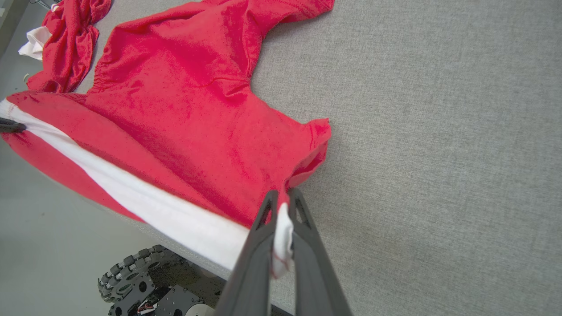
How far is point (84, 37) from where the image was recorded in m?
0.373

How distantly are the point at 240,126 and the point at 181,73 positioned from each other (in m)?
0.113

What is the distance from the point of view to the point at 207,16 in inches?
9.33

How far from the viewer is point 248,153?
20.3cm

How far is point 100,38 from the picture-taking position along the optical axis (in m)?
0.379

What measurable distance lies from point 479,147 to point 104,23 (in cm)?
56.2

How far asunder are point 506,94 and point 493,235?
0.106 meters

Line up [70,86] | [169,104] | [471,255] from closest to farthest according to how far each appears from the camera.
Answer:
[471,255], [169,104], [70,86]

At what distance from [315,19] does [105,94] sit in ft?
0.841

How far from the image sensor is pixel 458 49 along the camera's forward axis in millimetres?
182

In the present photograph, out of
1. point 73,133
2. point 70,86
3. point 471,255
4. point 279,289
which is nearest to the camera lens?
point 471,255

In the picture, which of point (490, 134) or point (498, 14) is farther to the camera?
point (498, 14)

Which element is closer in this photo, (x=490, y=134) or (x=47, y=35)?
(x=490, y=134)

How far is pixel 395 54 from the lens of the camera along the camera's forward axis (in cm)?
19.7

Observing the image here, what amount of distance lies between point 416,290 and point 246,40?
0.881 ft

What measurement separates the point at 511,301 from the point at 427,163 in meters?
0.105

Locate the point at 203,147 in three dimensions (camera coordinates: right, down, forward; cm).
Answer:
(-7.9, -1.1, 22.4)

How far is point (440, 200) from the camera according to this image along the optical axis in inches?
6.13

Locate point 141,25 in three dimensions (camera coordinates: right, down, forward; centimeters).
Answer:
(-16.9, -16.0, 27.1)

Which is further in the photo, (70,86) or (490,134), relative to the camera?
(70,86)

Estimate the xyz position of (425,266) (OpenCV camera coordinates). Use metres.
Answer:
(0.104, 0.078, 0.149)

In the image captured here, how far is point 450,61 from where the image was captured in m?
0.181

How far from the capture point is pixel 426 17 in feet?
0.653
